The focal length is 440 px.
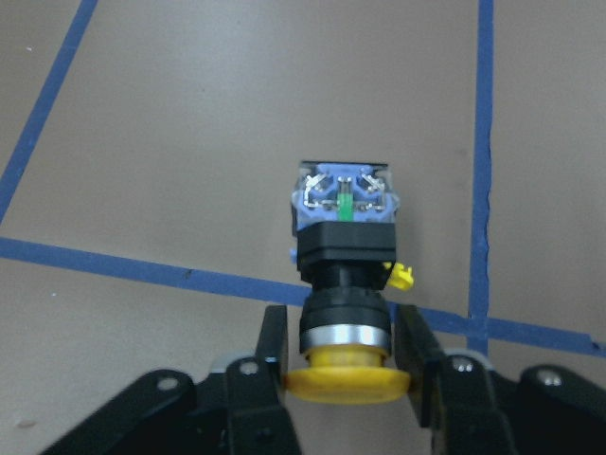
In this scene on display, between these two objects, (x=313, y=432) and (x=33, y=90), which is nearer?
(x=313, y=432)

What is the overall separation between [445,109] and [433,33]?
0.054m

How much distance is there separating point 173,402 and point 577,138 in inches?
9.71

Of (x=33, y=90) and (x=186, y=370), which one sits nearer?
(x=186, y=370)

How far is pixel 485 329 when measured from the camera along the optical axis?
0.678 ft

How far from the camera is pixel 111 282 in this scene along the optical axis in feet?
0.677

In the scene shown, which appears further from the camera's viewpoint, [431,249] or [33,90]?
[33,90]

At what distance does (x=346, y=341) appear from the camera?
12.6cm

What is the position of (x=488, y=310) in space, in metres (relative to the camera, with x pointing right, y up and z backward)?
(0.084, -0.040, -0.210)

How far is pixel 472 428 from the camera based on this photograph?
0.081 m

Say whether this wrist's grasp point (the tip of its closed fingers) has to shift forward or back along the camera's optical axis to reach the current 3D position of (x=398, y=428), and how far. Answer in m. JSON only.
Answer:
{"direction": "forward", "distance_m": 0.031}

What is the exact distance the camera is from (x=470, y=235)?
22.3 cm

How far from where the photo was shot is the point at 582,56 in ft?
0.875

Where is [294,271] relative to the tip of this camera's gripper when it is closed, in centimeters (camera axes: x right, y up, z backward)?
(-1.9, 1.7, -5.3)

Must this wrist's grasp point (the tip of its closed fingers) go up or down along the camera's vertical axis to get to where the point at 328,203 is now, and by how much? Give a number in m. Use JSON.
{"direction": "up", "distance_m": 0.046}

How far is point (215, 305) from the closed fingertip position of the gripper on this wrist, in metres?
0.072

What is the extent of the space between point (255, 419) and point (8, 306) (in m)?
0.171

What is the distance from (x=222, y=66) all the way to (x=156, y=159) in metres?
0.067

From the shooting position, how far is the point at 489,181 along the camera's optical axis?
0.766ft

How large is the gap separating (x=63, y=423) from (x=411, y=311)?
0.152m

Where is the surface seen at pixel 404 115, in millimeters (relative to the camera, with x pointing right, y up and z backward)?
(52, 62, -246)

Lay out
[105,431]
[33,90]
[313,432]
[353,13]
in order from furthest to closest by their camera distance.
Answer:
[353,13] → [33,90] → [313,432] → [105,431]

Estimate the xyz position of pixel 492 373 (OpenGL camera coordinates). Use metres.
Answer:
(0.045, -0.036, -0.109)

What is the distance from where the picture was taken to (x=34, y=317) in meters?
0.199

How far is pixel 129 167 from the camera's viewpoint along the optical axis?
0.227 metres

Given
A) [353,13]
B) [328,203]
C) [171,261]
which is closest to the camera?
[328,203]

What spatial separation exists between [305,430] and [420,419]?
0.077 m
